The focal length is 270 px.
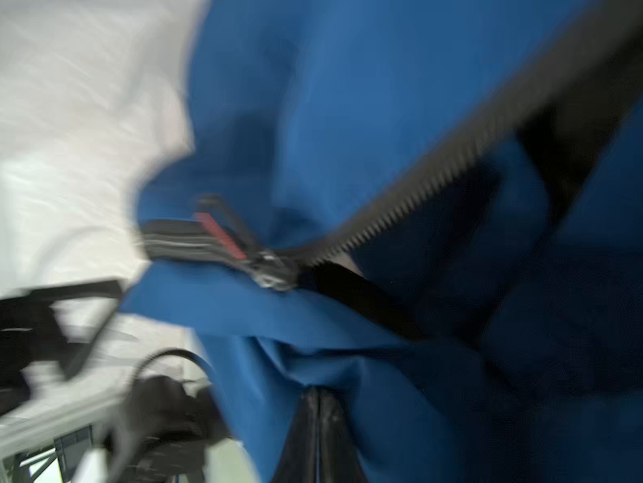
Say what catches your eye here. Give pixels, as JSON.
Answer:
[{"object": "slider", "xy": [273, 272]}, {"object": "teeth", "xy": [456, 165]}]

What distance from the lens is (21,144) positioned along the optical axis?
0.358 metres

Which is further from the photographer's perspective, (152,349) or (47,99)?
(152,349)

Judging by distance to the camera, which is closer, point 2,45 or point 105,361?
point 2,45

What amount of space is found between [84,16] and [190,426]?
1.619ft

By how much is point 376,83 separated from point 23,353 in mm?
257

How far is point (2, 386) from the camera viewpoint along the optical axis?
0.160 metres

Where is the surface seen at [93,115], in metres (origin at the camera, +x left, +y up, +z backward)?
(0.338, 0.174, -0.393)

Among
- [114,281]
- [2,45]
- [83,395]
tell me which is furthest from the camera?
[83,395]

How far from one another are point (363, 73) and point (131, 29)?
1.631ft

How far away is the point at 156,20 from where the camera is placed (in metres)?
0.400

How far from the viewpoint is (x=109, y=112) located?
0.403 metres

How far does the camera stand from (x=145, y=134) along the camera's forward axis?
44.0 cm

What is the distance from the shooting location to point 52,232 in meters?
0.411

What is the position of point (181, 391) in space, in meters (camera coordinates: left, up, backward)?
(0.154, -0.154, -0.293)

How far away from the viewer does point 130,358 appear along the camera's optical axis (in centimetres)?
55.8

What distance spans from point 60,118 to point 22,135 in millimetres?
49

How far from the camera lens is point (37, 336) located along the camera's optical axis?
0.577 feet
